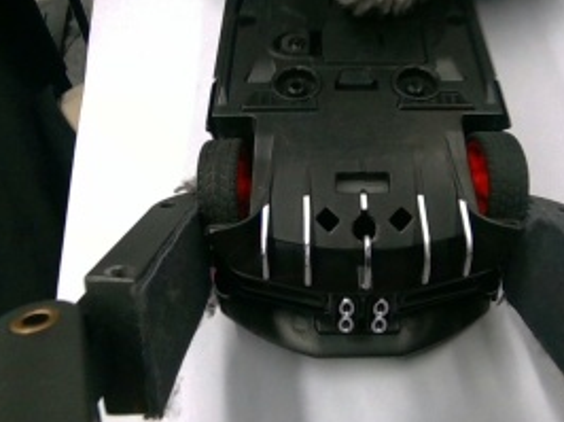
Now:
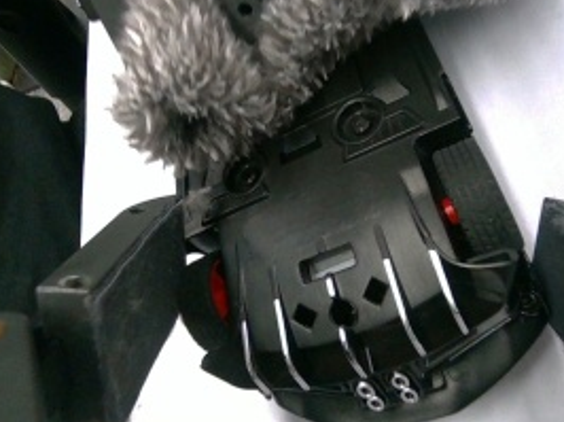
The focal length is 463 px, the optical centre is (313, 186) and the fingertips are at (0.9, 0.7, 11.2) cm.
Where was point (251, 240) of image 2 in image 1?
[290, 140]
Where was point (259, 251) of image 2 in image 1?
[297, 151]
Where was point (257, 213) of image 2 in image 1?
[302, 119]
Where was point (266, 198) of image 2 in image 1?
[313, 110]
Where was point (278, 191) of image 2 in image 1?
[328, 110]
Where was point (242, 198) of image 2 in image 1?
[289, 102]
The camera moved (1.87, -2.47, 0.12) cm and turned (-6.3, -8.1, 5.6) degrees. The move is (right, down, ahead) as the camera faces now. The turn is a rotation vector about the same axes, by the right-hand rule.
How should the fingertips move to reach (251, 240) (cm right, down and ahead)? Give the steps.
Same point in image 1: (290, 140)
Lens distortion: small
Without the rotation = (290, 140) rotated by (6.3, 8.1, -5.6) degrees = (349, 87)
Parallax in y = 87 - 240 = -153 px
Pixels from centre = 87 - 186 = -99 px
Depth = (focal length × move down - pixels from centre × move ahead) / parallax = (463 × (-2.47) - (-99) × 0.12) / (-153) = (-1143.61 - (-11.88)) / (-153) = -1131.73 / (-153) = 7.4 cm
Right of the camera = (x - centre x) × depth / focal length = (251 - 313) × 7.4 / 463 = -1.0 cm
Down from the camera = (y - centre y) × depth / focal length = (240 - 186) × 7.4 / 463 = 0.9 cm
From the fingertips = (right, down, depth) - fingertips = (-1.0, 0.9, 7.4) - (0.9, 0.7, 11.2) = (-1.9, 0.2, -3.8) cm
Between the fingers? maybe
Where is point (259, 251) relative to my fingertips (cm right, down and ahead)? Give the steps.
Same point in image 1: (297, 151)
Lens distortion: small
Without the rotation = (297, 151) rotated by (6.3, 8.1, -5.6) degrees = (357, 97)
Parallax in y = 97 - 251 = -154 px
Pixels from centre = 97 - 186 = -89 px
Depth = (focal length × move down - pixels from centre × move ahead) / parallax = (463 × (-2.47) - (-89) × 0.12) / (-154) = (-1143.61 - (-10.68)) / (-154) = -1132.93 / (-154) = 7.4 cm
Right of the camera = (x - centre x) × depth / focal length = (259 - 313) × 7.4 / 463 = -0.9 cm
Down from the camera = (y - centre y) × depth / focal length = (251 - 186) × 7.4 / 463 = 1.0 cm
From the fingertips = (right, down, depth) - fingertips = (-0.9, 1.0, 7.4) - (0.9, 0.7, 11.2) = (-1.8, 0.3, -3.8) cm
Between the fingers? maybe
